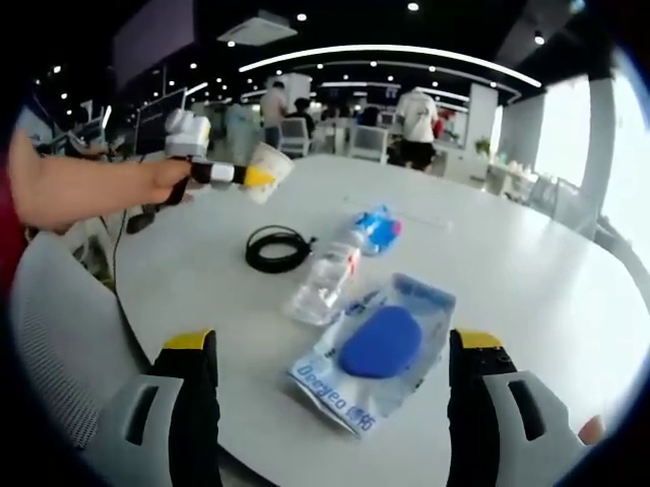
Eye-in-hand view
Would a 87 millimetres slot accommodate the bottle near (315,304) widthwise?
yes
